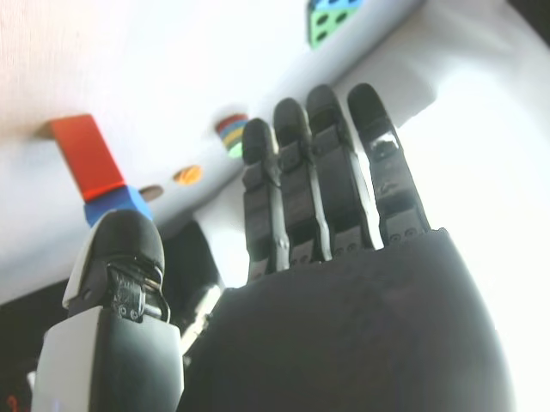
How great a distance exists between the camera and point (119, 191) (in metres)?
0.201

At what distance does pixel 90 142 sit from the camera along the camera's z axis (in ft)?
0.681

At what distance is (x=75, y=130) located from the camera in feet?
0.672
